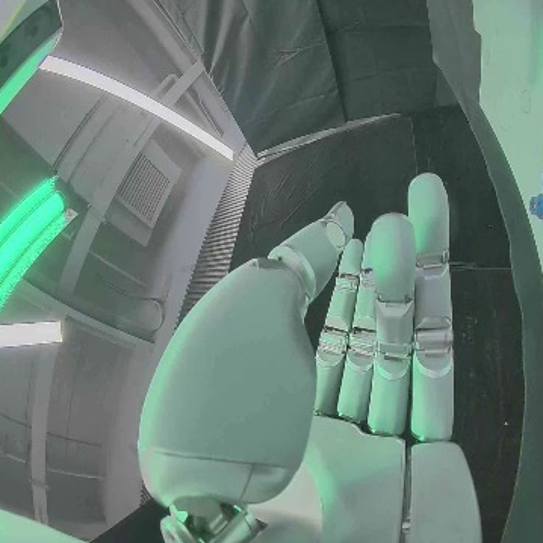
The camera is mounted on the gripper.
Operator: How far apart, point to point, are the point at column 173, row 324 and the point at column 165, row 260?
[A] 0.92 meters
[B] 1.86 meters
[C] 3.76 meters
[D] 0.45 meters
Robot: D
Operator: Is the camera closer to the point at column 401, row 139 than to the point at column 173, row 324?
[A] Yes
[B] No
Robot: A
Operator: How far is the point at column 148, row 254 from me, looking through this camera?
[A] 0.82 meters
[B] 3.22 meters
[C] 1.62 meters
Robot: C
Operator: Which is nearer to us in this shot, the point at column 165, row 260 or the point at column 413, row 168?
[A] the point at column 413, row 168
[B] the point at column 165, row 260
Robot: A
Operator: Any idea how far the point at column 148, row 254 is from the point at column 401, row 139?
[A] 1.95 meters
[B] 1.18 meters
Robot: A
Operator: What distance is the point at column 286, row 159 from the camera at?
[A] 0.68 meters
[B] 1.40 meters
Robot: B
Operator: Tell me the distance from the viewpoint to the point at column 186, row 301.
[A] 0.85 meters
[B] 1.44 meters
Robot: B
